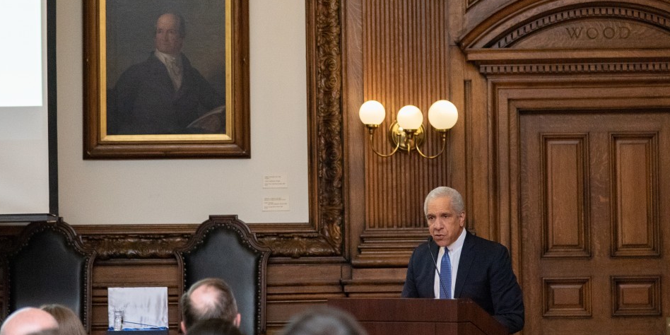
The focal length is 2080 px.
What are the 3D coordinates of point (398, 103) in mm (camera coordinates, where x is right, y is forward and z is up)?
(424, 13997, 429)

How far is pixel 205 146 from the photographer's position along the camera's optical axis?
1427cm

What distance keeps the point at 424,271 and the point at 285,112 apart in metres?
3.78

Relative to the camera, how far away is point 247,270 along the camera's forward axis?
13824 millimetres

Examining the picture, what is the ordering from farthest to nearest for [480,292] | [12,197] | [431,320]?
[12,197] → [480,292] → [431,320]

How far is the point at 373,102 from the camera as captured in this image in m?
13.7

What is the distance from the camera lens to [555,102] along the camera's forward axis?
14175 mm

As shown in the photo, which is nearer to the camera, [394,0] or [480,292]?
[480,292]

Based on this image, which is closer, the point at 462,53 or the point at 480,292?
the point at 480,292

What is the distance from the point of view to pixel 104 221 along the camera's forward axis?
14.3 metres

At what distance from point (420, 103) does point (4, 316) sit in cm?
312

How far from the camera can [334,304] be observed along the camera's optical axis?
892cm

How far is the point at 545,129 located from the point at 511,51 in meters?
0.65

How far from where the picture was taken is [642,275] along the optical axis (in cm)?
1411

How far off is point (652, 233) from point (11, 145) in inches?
172

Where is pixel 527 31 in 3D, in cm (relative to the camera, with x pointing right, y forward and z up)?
(130, 1412, 92)

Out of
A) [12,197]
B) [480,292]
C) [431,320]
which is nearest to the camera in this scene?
[431,320]

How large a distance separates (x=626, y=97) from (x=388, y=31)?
1671 millimetres

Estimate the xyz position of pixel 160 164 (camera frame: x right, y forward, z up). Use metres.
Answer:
(-1.20, 14.33, 0.02)

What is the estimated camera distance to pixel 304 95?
1443 centimetres

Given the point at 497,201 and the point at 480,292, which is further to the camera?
the point at 497,201

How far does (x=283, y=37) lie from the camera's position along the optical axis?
569 inches

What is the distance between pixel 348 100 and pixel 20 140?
229cm
